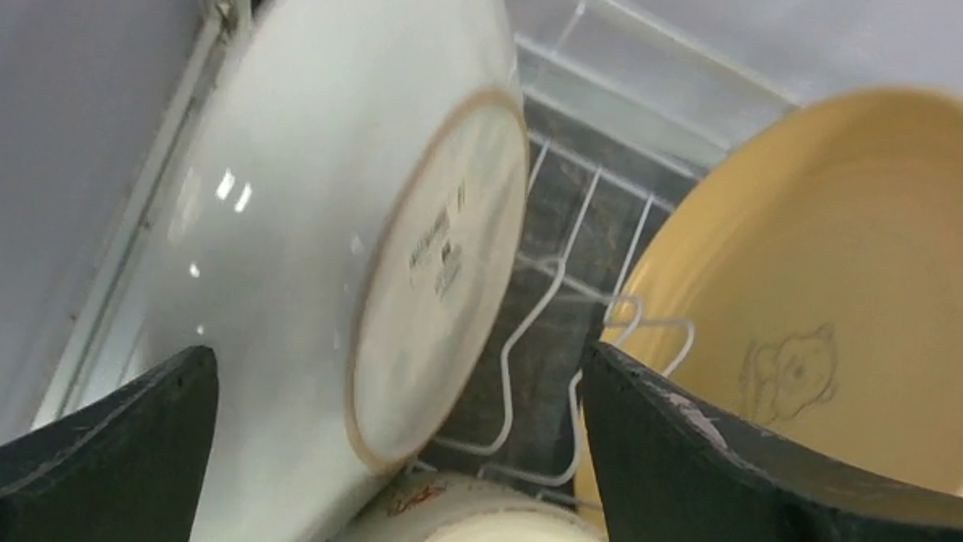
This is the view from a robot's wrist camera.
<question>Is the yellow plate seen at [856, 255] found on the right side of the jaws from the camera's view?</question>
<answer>Yes.</answer>
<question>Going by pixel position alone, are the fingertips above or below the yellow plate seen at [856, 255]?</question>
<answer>Below.</answer>
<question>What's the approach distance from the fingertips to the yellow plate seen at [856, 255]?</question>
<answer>Roughly 7.5 cm.</answer>
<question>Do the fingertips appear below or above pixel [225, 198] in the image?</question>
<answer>Below.</answer>
